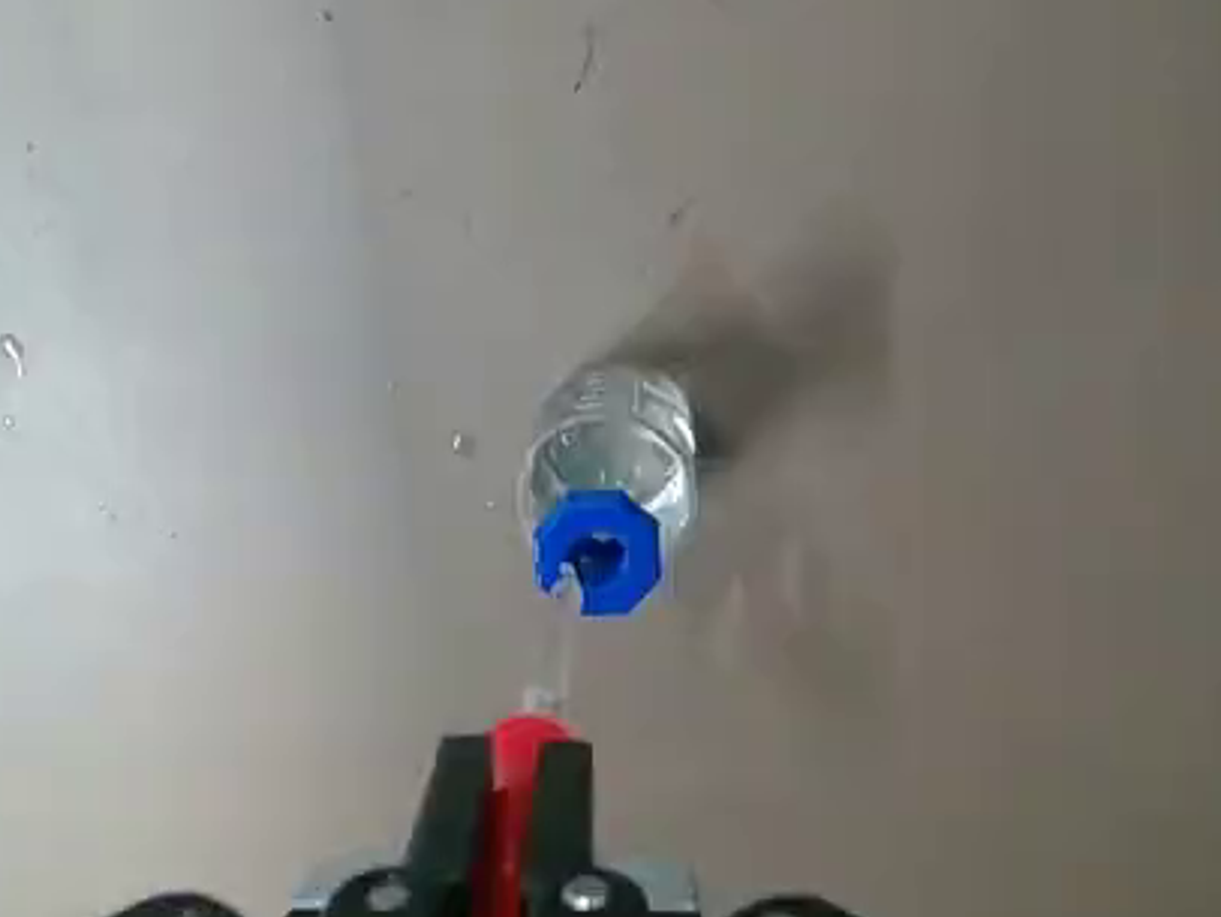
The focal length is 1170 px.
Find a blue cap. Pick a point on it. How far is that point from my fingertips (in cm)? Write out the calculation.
Where the fingertips would meet: pixel (520, 794), depth ≈ 15.6 cm
Blue cap: pixel (596, 533), depth ≈ 31.9 cm
Forward = object depth - fingertip depth = 31.9 - 15.6 = 16.3 cm
Right of the fingertips ≈ 1.2 cm
Down from the fingertips ≈ -1.4 cm
Straight-line distance = √(forward² + right² + down²) = √(16.3² + 1.2² + (-1.4)²) = 16.4 cm
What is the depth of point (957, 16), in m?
0.370
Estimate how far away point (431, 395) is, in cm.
41.8
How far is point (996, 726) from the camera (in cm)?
44.5
